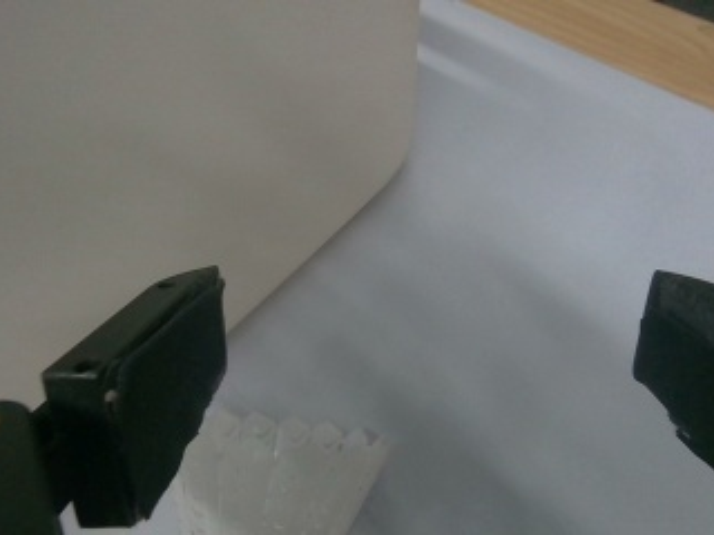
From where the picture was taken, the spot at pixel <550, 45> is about 9.7 inches away.
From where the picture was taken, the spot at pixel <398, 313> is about 7.1 inches away.
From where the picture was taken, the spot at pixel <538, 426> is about 6.2 inches away.
